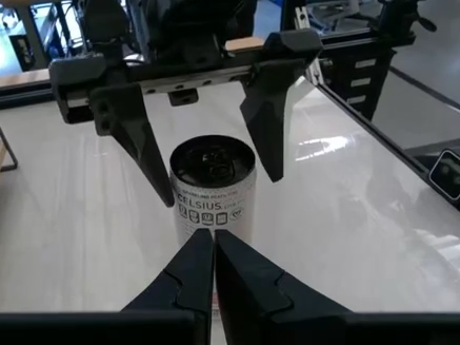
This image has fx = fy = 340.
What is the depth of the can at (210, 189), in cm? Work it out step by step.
Actual size ≈ 5.1 cm
Edge pixels: (174, 191), (254, 187)
Size in pixels = √((254 - 174)² + (191 - 187)²) = 80 px
Depth = focal length · actual size / size in pixels = 340 · 5.1 / 80 = 21.7 cm
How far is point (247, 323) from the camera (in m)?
0.068
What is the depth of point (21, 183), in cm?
48.7
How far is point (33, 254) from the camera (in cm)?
38.4
